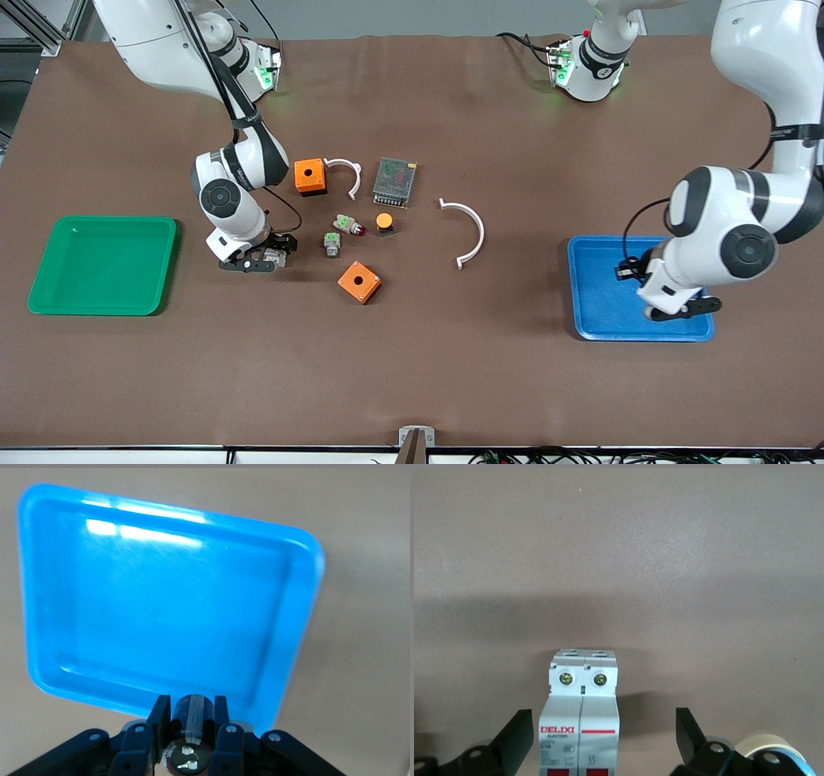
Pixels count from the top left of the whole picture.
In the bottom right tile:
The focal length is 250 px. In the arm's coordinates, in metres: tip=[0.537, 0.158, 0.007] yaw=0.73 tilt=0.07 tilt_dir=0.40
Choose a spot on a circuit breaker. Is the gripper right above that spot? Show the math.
Circuit breaker: at (581, 714)
Going straight down, the gripper lands at: (604, 713)
Error right in the picture ≈ -0.010 m
Error up in the picture ≈ 0.025 m
Picture right, in the arm's axes = (cos(yaw), sin(yaw)) = (cos(0.73), sin(0.73)) = (0.745, 0.667)
Picture up, in the arm's axes = (-sin(yaw), cos(yaw)) = (-0.667, 0.745)
Move = error right * picture right + error up * picture up = -0.010 * (0.745, 0.667) + 0.025 * (-0.667, 0.745) = (-0.024, 0.012) m
Goal = tip + move = (0.537, 0.158) + (-0.024, 0.012) = (0.513, 0.170) m
Distance to move = sqrt((-0.024)^2 + 0.012^2) = 0.027 m
Lined up (within 0.02 m)? 0.027 >= 0.02, so no
